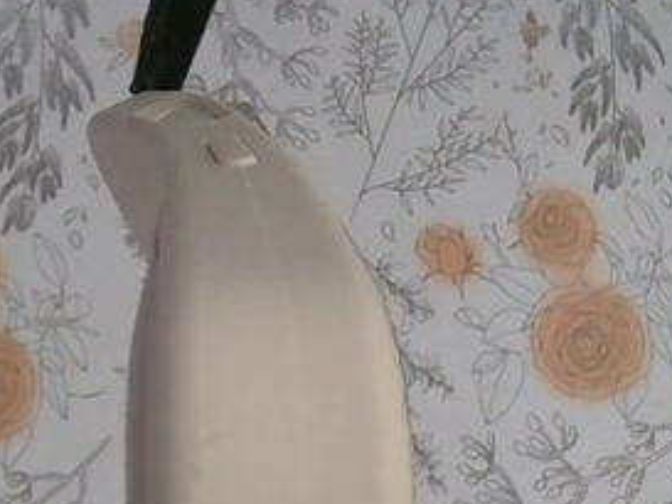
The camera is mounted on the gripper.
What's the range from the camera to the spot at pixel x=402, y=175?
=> 37.4 cm.
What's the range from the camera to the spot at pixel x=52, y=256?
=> 35.5 cm.
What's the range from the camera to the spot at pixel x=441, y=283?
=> 36.4 cm.
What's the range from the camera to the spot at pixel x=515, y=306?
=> 36.4 cm.
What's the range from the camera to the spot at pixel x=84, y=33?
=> 38.0 cm.
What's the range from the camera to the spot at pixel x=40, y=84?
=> 37.2 cm.
